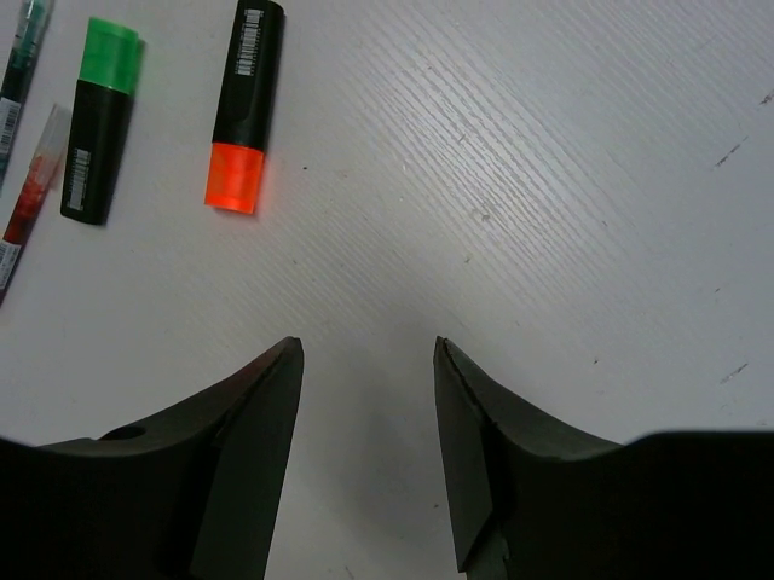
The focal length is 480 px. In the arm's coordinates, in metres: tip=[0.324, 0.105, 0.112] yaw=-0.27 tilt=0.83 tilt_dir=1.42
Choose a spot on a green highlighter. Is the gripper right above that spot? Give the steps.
Green highlighter: at (111, 63)
Where the gripper would land: (400, 316)
Gap right in the image ≈ -0.150 m
Gap up in the image ≈ 0.131 m
Image right, in the arm's axes = (cos(yaw), sin(yaw)) = (cos(-0.27), sin(-0.27)) = (0.964, -0.267)
Image up, in the arm's axes = (-sin(yaw), cos(yaw)) = (0.267, 0.964)
Move = gap right * image right + gap up * image up = -0.150 * (0.964, -0.267) + 0.131 * (0.267, 0.964) = (-0.110, 0.166) m
Goal = tip + move = (0.324, 0.105) + (-0.110, 0.166) = (0.214, 0.271) m
Length of the move = sqrt((-0.110)^2 + 0.166^2) = 0.199 m
Lined up (within 0.02 m)? 0.199 >= 0.02, so no
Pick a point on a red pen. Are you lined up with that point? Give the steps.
Red pen: at (52, 145)
Where the gripper would land: (400, 316)
Gap right in the image ≈ -0.193 m
Gap up in the image ≈ 0.091 m
Image right, in the arm's axes = (cos(yaw), sin(yaw)) = (cos(-0.27), sin(-0.27)) = (0.964, -0.267)
Image up, in the arm's axes = (-sin(yaw), cos(yaw)) = (0.267, 0.964)
Move = gap right * image right + gap up * image up = -0.193 * (0.964, -0.267) + 0.091 * (0.267, 0.964) = (-0.162, 0.139) m
Goal = tip + move = (0.324, 0.105) + (-0.162, 0.139) = (0.162, 0.244) m
Length of the move = sqrt((-0.162)^2 + 0.139^2) = 0.213 m
Lined up (within 0.02 m)? 0.213 >= 0.02, so no
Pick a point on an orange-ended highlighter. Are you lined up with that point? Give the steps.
Orange-ended highlighter: at (243, 123)
Where the gripper would land: (400, 316)
Gap right in the image ≈ -0.079 m
Gap up in the image ≈ 0.097 m
Image right, in the arm's axes = (cos(yaw), sin(yaw)) = (cos(-0.27), sin(-0.27)) = (0.964, -0.267)
Image up, in the arm's axes = (-sin(yaw), cos(yaw)) = (0.267, 0.964)
Move = gap right * image right + gap up * image up = -0.079 * (0.964, -0.267) + 0.097 * (0.267, 0.964) = (-0.050, 0.115) m
Goal = tip + move = (0.324, 0.105) + (-0.050, 0.115) = (0.274, 0.220) m
Length of the move = sqrt((-0.050)^2 + 0.115^2) = 0.125 m
Lined up (within 0.02 m)? 0.125 >= 0.02, so no
